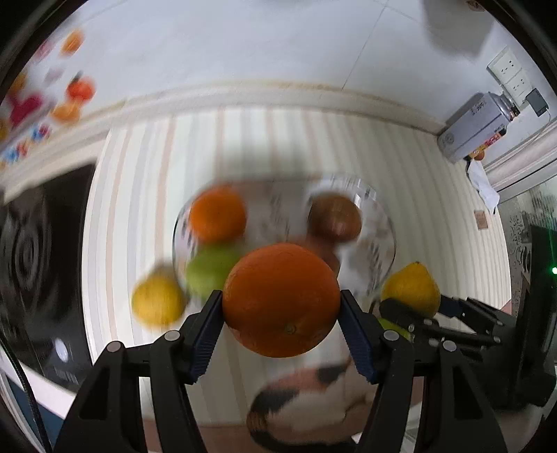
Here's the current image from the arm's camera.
Question: If I'm looking through this camera, how far away is the point at (440, 144) (centimeters)? Round it. Number only.
Answer: 37

Question: How far does the green fruit at (209, 270) sit from the dark red apple at (334, 218) (centimeters)? Round it. Number only.
Answer: 14

Question: Am I right that the yellow citrus at (158, 303) is closer to the camera than the dark red apple at (334, 218), or not? (yes/no)
Answer: Yes.

Question: From the camera, how far is the striped tablecloth at (435, 181) (centimeters)? Round it. Number only.
Answer: 36

Question: Is distance camera to the point at (171, 156) smaller than 44cm? (yes/no)
Answer: Yes.

